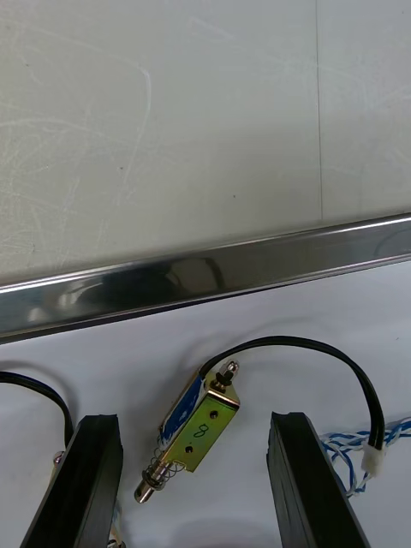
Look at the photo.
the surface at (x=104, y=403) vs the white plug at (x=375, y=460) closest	surface at (x=104, y=403)
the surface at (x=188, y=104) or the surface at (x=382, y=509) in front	surface at (x=188, y=104)
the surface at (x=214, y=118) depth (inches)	4
